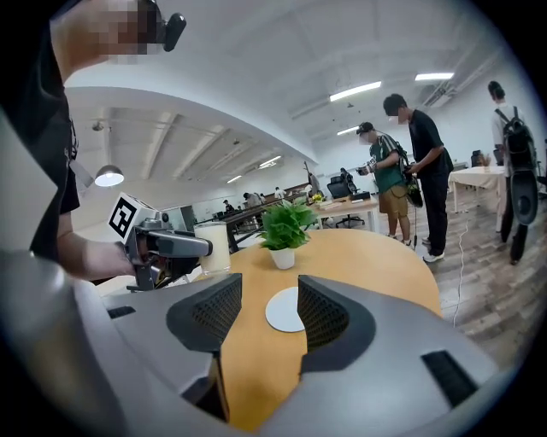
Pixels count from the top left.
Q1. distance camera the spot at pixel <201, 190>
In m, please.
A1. 5.73

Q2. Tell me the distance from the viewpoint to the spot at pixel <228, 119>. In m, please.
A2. 1.39

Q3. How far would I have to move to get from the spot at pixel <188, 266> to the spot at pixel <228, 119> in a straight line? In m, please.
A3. 1.82

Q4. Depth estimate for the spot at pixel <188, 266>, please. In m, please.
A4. 0.21

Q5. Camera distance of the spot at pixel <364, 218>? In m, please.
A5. 2.81

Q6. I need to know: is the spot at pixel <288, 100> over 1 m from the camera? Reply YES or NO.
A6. YES.

